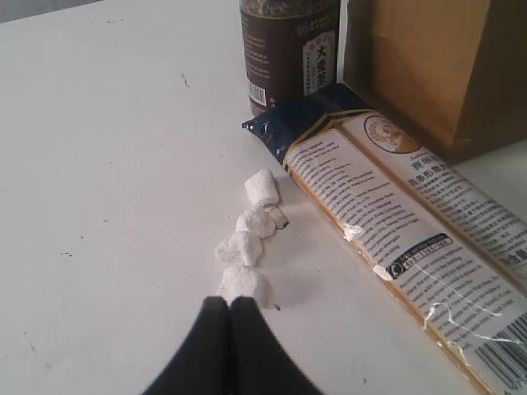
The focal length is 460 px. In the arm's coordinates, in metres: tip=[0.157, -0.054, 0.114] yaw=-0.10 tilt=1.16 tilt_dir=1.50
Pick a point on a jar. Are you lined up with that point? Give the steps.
Jar: at (290, 35)
Where the gripper would land if lowered straight down: below the picture
Gap right in the picture ≈ 0.043 m
Gap up in the picture ≈ 0.256 m
Picture right, in the arm's axes = (cos(yaw), sin(yaw)) = (cos(-0.10), sin(-0.10)) = (0.995, -0.100)
Picture up, in the arm's axes = (-sin(yaw), cos(yaw)) = (0.100, 0.995)
Move = gap right × picture right + gap up × picture up = 0.043 × (0.995, -0.100) + 0.256 × (0.100, 0.995) = (0.068, 0.250) m
New position = tip + move = (0.157, -0.054) + (0.068, 0.250) = (0.225, 0.196) m
Length of the move = √(0.068² + 0.250²) = 0.259 m
Lined up (within 0.02 m)? 0.259 ≥ 0.02, so no
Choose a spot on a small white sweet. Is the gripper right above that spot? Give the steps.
Small white sweet: at (241, 248)
Where the gripper would land if lowered straight down: below the picture
Gap right in the picture ≈ 0.000 m
Gap up in the picture ≈ 0.125 m
Picture right, in the arm's axes = (cos(yaw), sin(yaw)) = (cos(-0.10), sin(-0.10)) = (0.995, -0.100)
Picture up, in the arm's axes = (-sin(yaw), cos(yaw)) = (0.100, 0.995)
Move = gap right × picture right + gap up × picture up = 0.000 × (0.995, -0.100) + 0.125 × (0.100, 0.995) = (0.013, 0.124) m
New position = tip + move = (0.157, -0.054) + (0.013, 0.124) = (0.170, 0.070) m
Length of the move = √(0.013² + 0.124²) = 0.125 m
Lined up (within 0.02 m)? 0.125 ≥ 0.02, so no
